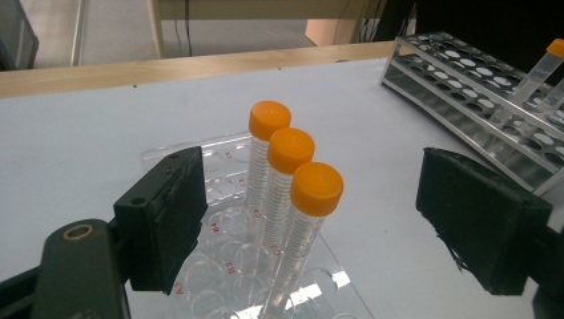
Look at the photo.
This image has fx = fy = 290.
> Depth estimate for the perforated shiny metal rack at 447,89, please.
I'd say 0.369 metres.
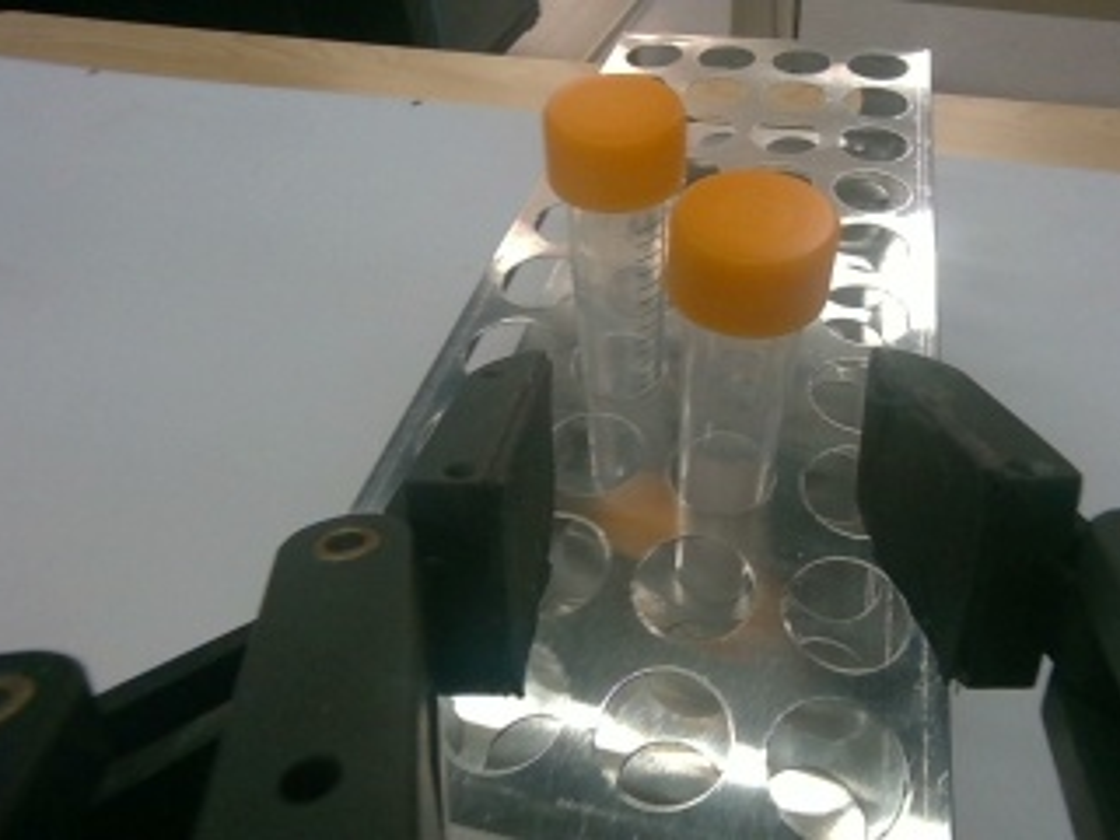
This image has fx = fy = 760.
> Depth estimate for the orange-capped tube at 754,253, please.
I'd say 0.076 metres.
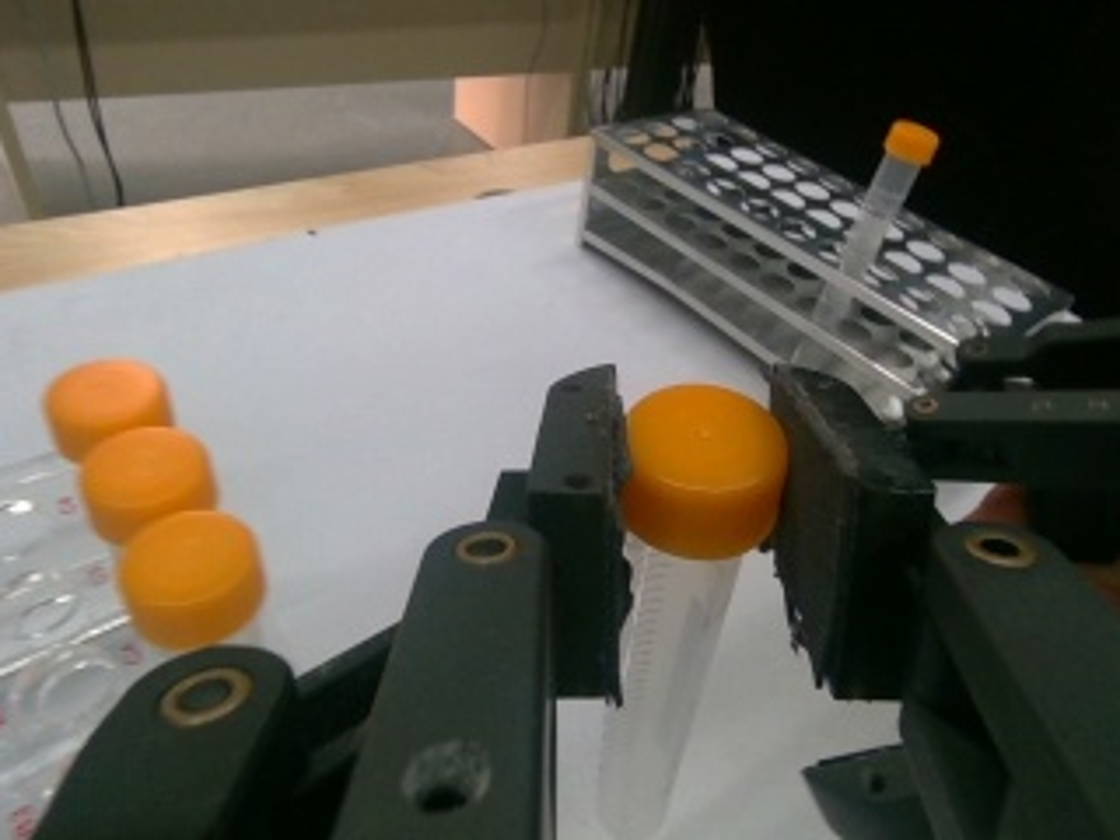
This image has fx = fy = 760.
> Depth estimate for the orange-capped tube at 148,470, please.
I'd say 0.134 metres.
